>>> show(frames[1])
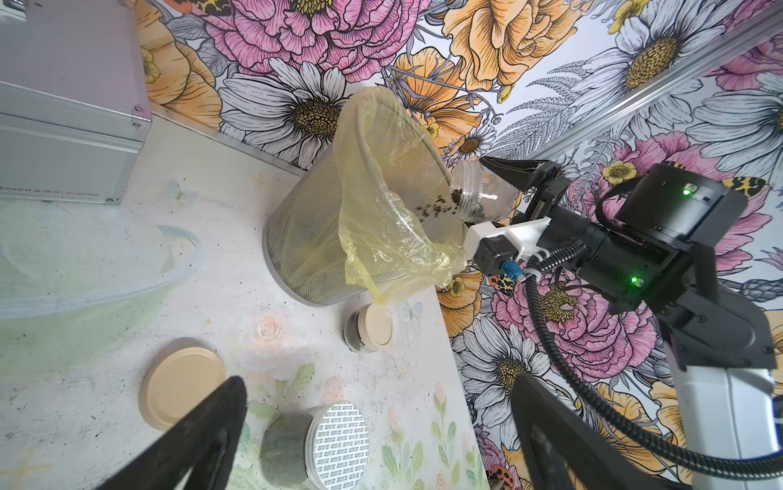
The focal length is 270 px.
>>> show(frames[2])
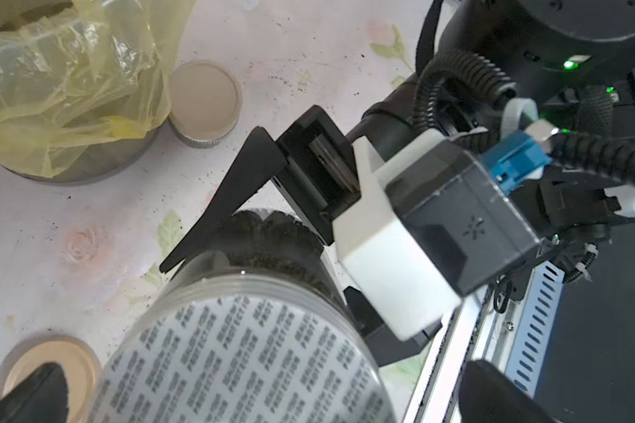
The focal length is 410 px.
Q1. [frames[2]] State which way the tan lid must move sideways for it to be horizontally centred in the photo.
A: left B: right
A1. B: right

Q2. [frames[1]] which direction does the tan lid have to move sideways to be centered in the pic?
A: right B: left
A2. A: right

